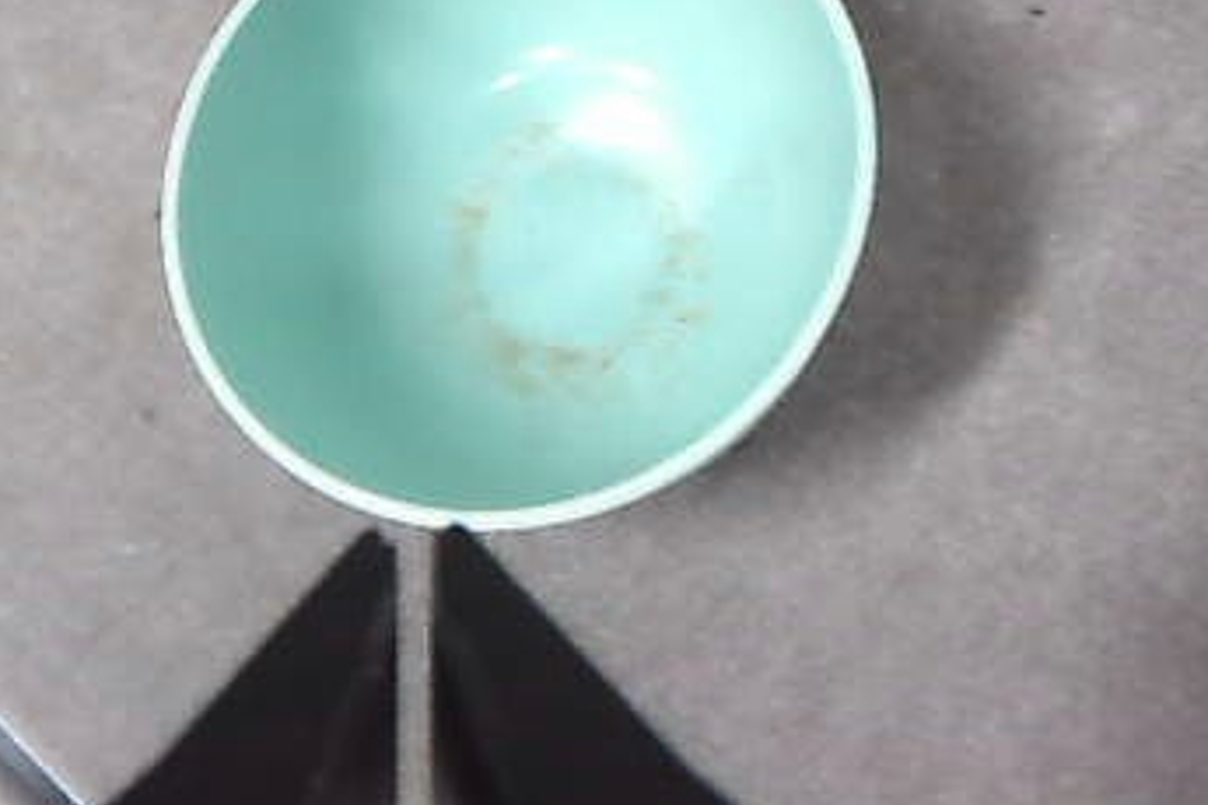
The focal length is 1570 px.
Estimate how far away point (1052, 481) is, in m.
0.267
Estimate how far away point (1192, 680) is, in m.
0.251
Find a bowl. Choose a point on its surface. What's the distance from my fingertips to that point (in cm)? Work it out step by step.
Where the fingertips would meet: at (418, 581), depth ≈ 12.3 cm
Bowl: at (523, 187), depth ≈ 31.1 cm
Ahead = object depth − fingertip depth = 31.1 − 12.3 = 18.8 cm
Right of the fingertips ≈ 2.2 cm
Down from the fingertips ≈ -3.3 cm
Total distance = √(ahead² + right² + down²) = √(18.8² + 2.2² + (-3.3)²) = 19.2 cm
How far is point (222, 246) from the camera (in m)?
0.277
